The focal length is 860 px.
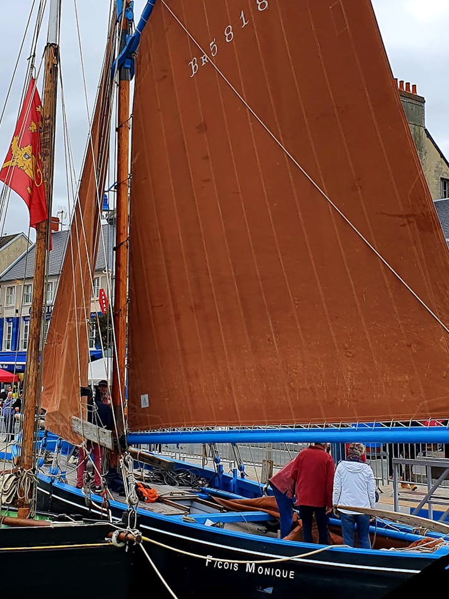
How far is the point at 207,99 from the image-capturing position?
11.6 meters

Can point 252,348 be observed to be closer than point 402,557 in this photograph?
No

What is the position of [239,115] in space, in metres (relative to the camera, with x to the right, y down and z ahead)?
(0.19, -2.44, 11.26)

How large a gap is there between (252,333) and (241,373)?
0.56 m

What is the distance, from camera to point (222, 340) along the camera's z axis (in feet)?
37.7

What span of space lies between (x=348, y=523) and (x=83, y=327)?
4.12 metres

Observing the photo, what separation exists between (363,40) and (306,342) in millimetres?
3761

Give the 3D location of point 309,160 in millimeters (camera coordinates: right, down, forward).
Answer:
(1058, -1731, 10662)

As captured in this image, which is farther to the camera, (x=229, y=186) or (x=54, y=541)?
(x=229, y=186)

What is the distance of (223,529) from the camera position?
10.7 meters

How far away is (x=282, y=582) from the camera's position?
1015 cm

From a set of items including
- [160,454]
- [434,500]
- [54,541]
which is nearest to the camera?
[54,541]

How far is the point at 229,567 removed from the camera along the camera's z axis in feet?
34.5

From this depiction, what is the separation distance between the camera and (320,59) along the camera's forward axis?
10546mm

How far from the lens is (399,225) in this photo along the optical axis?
1012cm

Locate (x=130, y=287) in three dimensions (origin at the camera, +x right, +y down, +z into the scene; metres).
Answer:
(-1.38, -0.18, 12.62)

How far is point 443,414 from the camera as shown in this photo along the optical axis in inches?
389

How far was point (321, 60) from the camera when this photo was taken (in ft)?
34.6

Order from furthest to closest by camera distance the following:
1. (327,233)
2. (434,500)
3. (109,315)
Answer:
(434,500) > (109,315) > (327,233)

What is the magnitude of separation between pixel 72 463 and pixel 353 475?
7196 millimetres

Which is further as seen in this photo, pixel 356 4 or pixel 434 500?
pixel 434 500

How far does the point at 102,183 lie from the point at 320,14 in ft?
13.7

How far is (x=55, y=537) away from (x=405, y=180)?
5528 millimetres
